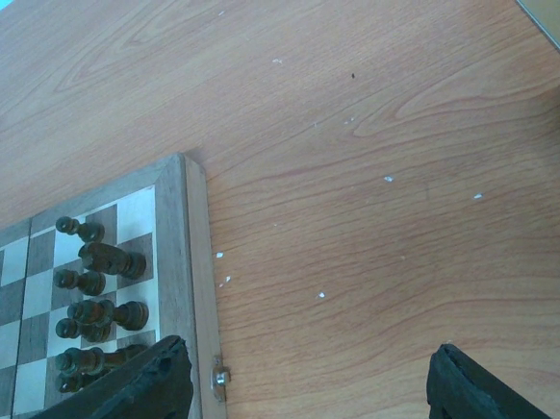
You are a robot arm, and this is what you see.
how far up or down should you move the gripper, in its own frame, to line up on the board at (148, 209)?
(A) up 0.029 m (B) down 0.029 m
(B)

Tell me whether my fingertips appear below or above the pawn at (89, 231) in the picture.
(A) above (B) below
(B)

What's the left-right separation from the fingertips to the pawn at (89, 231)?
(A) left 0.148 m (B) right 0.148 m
(A)

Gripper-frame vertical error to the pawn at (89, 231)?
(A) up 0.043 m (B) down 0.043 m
(B)

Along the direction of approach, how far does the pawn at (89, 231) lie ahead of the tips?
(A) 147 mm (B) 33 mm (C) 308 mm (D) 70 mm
(A)

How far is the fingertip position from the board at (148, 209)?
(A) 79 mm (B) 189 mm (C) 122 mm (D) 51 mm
(B)

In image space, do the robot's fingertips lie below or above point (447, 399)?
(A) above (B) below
(A)

